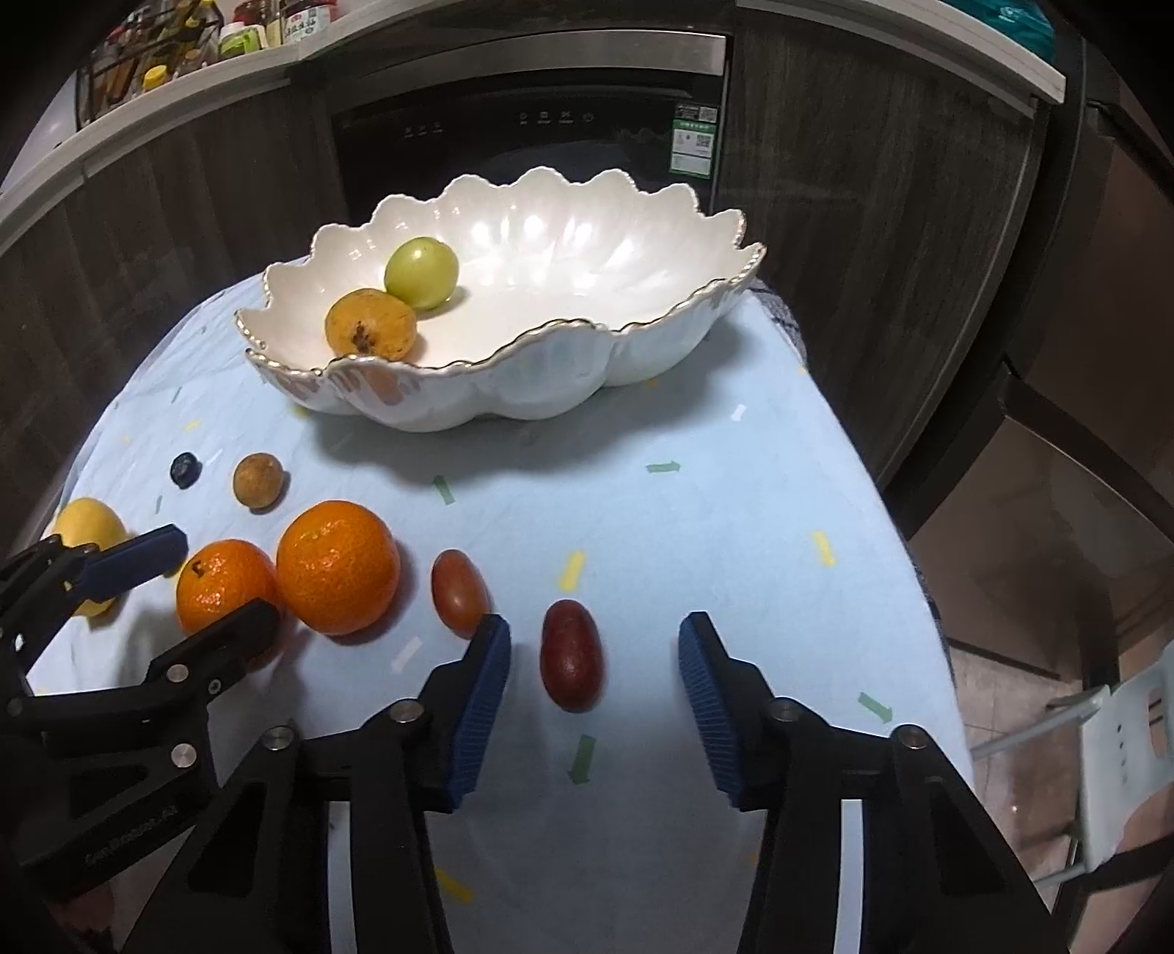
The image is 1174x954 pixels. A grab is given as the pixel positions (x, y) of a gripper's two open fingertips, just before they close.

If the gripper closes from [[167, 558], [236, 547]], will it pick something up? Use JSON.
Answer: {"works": false, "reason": "misses"}

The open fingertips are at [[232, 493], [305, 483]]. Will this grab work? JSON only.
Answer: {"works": true}

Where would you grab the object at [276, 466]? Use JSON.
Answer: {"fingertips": [[232, 497], [304, 480]]}

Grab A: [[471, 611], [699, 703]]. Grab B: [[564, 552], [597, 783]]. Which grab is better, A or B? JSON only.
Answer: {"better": "B", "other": "blocked"}

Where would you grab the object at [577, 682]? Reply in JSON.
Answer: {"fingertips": [[508, 660], [635, 658]]}

